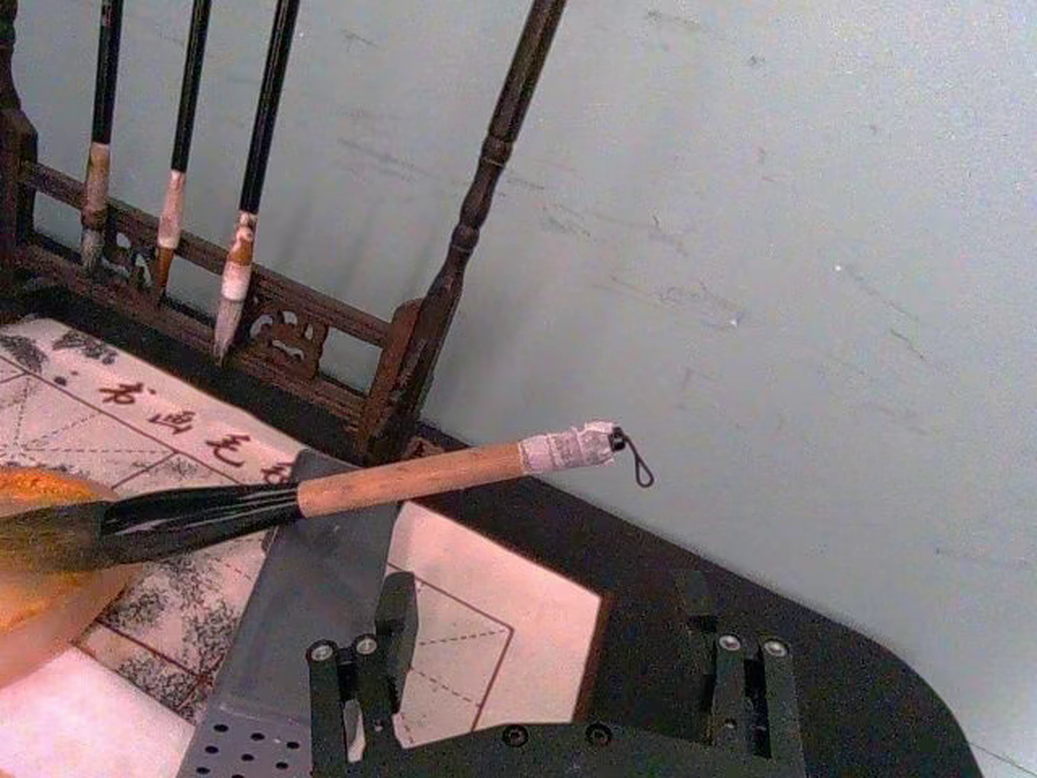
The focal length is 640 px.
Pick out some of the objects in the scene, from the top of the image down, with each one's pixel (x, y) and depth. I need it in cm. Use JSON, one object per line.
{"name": "wooden handle calligraphy brush", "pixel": [93, 211], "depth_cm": 31.3}
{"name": "wooden handle calligraphy brush", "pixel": [169, 230], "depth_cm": 31.0}
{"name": "wooden handle calligraphy brush", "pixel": [237, 271], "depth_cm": 30.6}
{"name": "dark wooden brush rack", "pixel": [285, 324], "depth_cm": 32.9}
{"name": "wooden handle calligraphy brush", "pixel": [156, 525], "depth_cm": 23.4}
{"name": "orange bowl", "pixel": [41, 615], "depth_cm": 22.3}
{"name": "calligraphy practice mat", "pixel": [504, 637], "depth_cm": 30.9}

